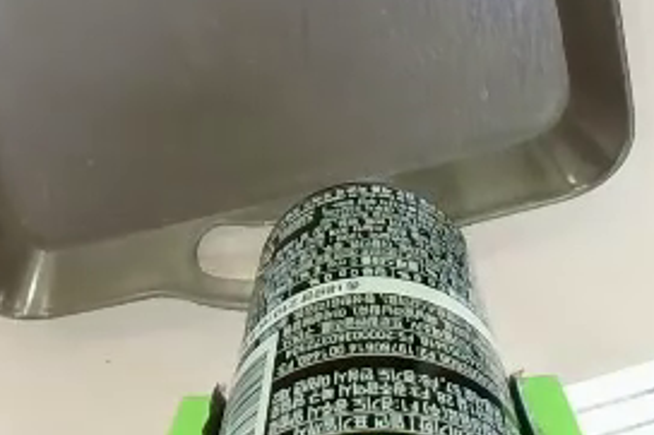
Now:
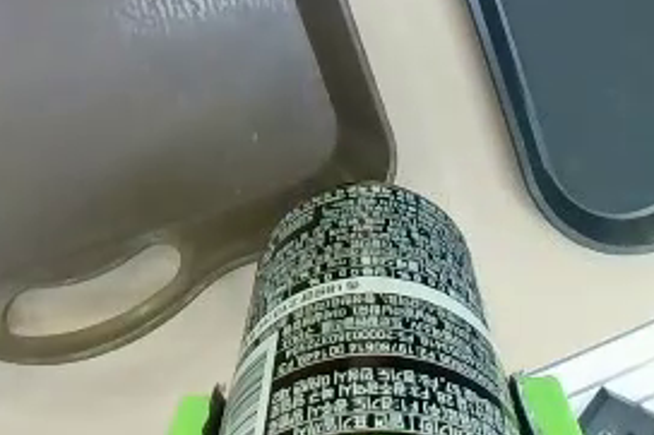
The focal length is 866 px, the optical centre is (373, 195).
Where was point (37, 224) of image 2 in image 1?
[238, 159]
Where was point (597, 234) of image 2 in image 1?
out of view
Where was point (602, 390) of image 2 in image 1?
out of view
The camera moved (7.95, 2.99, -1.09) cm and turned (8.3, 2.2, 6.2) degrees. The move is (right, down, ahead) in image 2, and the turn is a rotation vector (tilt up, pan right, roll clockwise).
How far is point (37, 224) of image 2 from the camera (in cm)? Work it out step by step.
Match in image 1: (238, 159)
Lens distortion: too large to triangulate
Depth by eye ≈ 35.9 cm
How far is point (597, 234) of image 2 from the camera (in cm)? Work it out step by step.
Match in image 1: out of view, so can't triangulate
Depth by eye ≈ 39.0 cm
